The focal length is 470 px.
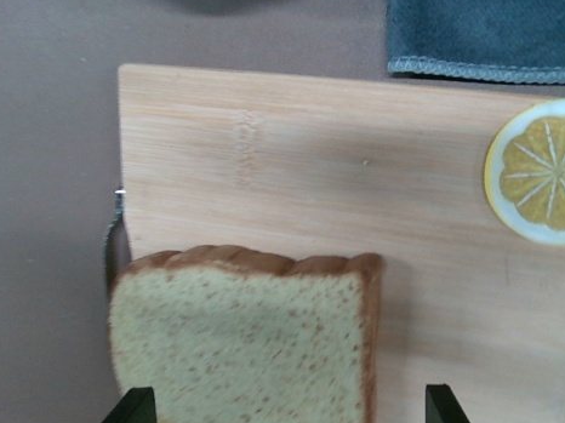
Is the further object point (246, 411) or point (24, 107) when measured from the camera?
point (24, 107)

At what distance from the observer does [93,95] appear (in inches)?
10.08

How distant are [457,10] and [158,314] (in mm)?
198

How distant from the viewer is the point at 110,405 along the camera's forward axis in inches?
12.07

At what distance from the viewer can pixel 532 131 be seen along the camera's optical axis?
17.8cm

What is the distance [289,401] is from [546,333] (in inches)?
4.92

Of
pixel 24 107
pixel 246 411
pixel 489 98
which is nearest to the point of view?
pixel 489 98

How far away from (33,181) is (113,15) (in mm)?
109

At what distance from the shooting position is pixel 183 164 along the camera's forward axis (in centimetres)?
23.7

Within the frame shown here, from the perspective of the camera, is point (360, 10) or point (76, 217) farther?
point (76, 217)

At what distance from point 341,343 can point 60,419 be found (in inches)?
8.86

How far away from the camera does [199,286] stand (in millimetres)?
231

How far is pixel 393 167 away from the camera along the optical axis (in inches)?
7.99

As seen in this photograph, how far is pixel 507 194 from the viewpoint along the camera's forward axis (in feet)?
0.612

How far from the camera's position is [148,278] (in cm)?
24.0

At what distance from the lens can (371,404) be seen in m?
0.218

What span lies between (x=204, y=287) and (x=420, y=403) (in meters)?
0.121

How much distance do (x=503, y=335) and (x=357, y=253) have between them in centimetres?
7.6

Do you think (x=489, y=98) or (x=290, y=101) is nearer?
(x=489, y=98)

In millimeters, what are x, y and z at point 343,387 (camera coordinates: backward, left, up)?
(-218, -29, -83)

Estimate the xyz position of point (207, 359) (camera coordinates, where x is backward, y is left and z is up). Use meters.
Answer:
(-0.241, 0.038, -0.075)

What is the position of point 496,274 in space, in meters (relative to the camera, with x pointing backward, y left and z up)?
(-0.198, -0.094, -0.028)

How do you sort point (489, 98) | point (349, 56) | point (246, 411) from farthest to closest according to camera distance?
point (246, 411) > point (349, 56) > point (489, 98)
